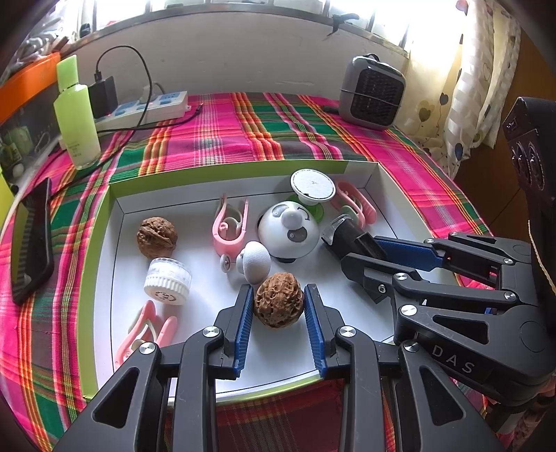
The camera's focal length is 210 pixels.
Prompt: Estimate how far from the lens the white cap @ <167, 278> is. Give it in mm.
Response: 100 millimetres.

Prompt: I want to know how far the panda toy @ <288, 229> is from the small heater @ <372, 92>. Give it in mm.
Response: 315 millimetres or so.

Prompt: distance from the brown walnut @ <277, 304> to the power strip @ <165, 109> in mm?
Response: Estimated: 317 millimetres.

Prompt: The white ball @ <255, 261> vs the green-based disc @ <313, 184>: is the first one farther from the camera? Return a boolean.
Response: False

